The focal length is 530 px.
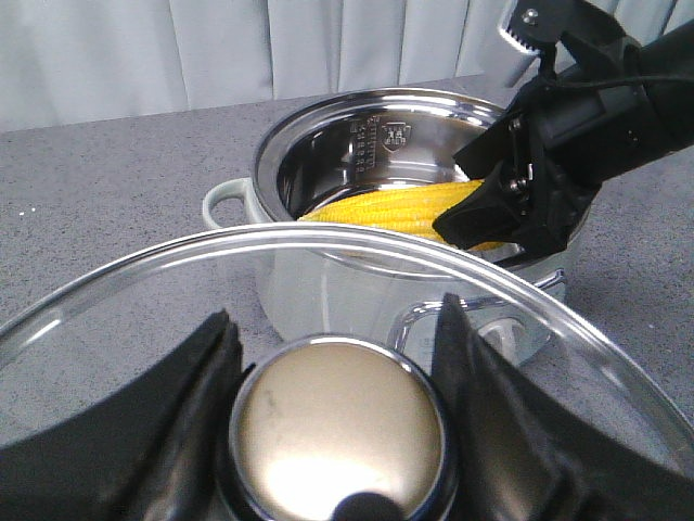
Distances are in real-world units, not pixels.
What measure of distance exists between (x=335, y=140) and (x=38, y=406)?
29.6 cm

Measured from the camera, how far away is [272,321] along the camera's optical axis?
1.231 ft

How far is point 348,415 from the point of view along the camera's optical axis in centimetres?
9.5

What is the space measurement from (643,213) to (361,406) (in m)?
0.563

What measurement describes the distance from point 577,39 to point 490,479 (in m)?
0.236

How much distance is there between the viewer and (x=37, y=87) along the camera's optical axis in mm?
643

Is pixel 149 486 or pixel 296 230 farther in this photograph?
pixel 296 230

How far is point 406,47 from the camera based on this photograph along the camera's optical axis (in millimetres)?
764

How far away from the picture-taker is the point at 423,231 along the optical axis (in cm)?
38.1

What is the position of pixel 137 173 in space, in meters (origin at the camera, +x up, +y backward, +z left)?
(0.071, -0.603, 0.238)

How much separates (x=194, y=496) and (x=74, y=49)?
2.202 ft

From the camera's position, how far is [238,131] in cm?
67.8

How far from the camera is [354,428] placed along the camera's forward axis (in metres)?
0.093

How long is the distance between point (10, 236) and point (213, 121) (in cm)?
28.0

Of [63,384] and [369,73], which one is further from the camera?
[369,73]

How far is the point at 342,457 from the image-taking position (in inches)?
3.51

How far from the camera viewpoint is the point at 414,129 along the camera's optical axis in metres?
0.472

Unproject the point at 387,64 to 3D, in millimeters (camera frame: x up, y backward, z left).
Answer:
(251, -780, -58)

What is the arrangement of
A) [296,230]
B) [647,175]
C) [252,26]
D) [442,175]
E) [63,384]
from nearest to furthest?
[296,230] < [63,384] < [442,175] < [647,175] < [252,26]

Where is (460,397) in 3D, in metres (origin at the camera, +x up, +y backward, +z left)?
(-0.031, -0.103, -0.022)

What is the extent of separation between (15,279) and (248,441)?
46.9 cm

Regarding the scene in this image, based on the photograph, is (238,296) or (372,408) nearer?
(372,408)

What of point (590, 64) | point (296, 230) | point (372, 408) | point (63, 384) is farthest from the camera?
point (63, 384)
